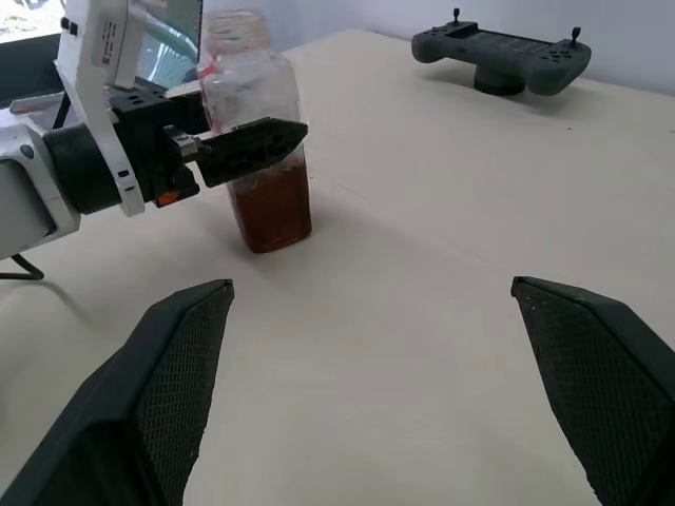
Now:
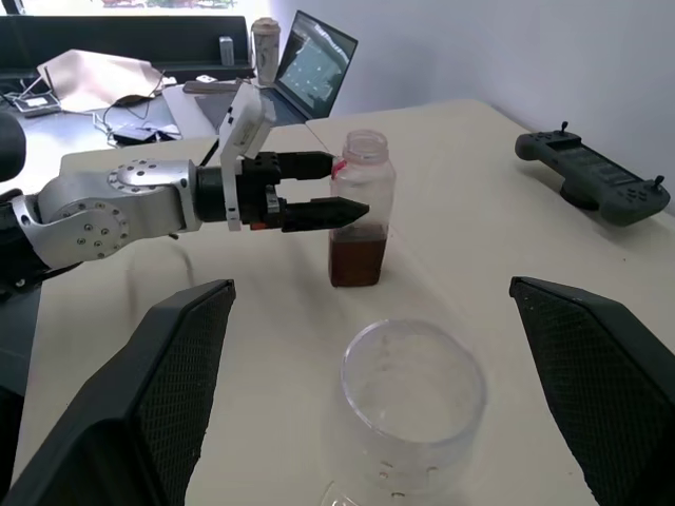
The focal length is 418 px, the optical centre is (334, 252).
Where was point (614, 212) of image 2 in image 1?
[545, 77]
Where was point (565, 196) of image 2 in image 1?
[482, 88]
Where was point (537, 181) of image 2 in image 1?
[446, 83]
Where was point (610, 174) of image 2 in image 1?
[522, 46]
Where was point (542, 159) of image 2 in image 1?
[446, 54]
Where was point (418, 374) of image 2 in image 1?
[406, 325]
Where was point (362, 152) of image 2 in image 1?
[229, 33]
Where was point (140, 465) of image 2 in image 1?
on the gripper
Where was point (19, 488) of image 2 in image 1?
on the gripper
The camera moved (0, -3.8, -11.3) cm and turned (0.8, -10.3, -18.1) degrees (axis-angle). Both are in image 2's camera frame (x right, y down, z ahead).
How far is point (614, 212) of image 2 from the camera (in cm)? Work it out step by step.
Same point in image 1: (545, 77)
Lens distortion: small
Corrected for the turn = (545, 77) rotated by (-0.8, 10.3, 18.1) degrees = (699, 157)
Parallax in x = 699 - 614 = 85 px
Pixels from centre = 699 - 334 = 365 px
Depth = (focal length · move right - pixels from centre · move ahead) / parallax = (418 · 0 - 365 · (-11.3)) / 85 = (0 - (-4124.5)) / 85 = 4124.5 / 85 = 48.5 cm
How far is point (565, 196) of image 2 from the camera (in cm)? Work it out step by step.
Same point in image 1: (482, 88)
Lens distortion: small
Corrected for the turn = (482, 88) rotated by (-0.8, 10.3, 18.1) degrees = (620, 150)
Parallax in x = 620 - 565 = 55 px
Pixels from centre = 620 - 334 = 286 px
Depth = (focal length · move right - pixels from centre · move ahead) / parallax = (418 · 0 - 286 · (-11.3)) / 55 = (0 - (-3231.8)) / 55 = 3231.8 / 55 = 58.8 cm
